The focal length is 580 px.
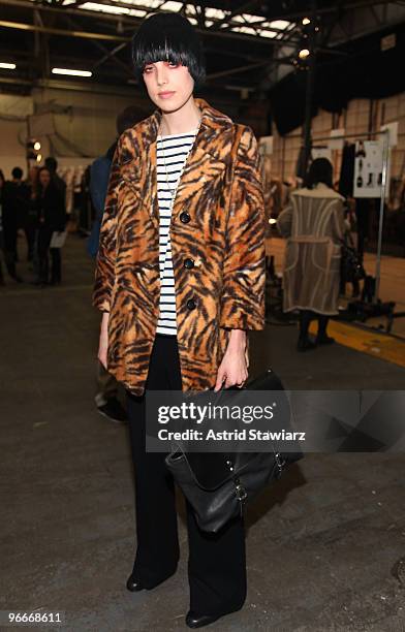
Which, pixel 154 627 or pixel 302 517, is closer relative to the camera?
pixel 154 627

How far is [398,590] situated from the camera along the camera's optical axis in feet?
6.34

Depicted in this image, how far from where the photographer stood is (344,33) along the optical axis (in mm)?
14711

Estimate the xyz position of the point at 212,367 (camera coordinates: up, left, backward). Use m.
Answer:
(-0.13, -0.03, -1.50)

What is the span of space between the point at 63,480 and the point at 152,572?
0.91 meters

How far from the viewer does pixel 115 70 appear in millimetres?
17891

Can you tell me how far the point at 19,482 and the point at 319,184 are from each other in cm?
334

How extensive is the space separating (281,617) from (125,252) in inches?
48.1

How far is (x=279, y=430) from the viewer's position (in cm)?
152

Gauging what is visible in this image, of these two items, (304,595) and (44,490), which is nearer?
(304,595)

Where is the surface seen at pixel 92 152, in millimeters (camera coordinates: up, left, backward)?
(5513, 3704, -19500)

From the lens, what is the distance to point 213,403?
1498 mm

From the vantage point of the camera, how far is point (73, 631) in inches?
68.5

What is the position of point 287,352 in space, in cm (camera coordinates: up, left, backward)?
(-31, -71, -482)

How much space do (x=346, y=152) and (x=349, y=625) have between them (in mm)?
6414

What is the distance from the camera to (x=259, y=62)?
56.2 ft

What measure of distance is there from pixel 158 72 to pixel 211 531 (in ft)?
3.78

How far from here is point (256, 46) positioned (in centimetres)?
1697

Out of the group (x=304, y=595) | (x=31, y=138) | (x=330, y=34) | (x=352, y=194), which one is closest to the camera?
(x=304, y=595)

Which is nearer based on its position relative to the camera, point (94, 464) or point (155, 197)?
point (155, 197)

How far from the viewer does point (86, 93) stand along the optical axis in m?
18.9

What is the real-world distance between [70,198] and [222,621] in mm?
16788

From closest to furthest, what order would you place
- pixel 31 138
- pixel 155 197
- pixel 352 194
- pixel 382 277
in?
pixel 155 197
pixel 352 194
pixel 382 277
pixel 31 138
